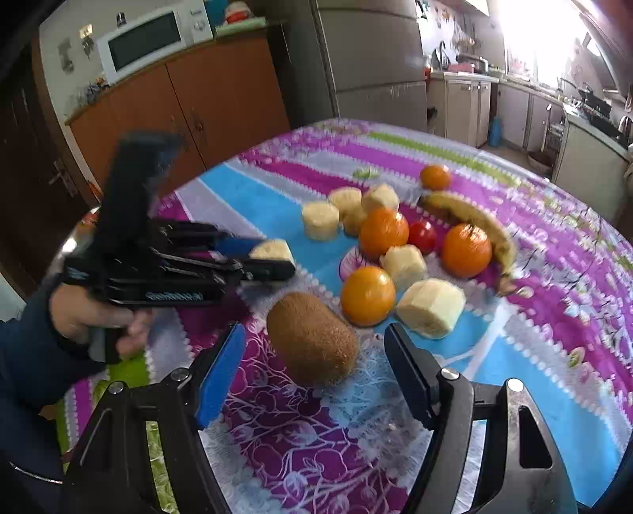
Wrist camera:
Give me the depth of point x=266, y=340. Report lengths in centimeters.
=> 17.0
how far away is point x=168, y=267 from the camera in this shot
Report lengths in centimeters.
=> 12.7
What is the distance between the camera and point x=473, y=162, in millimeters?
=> 304
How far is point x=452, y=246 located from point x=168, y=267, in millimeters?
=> 199
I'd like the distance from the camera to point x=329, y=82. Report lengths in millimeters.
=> 689
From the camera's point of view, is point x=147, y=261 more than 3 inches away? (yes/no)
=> yes
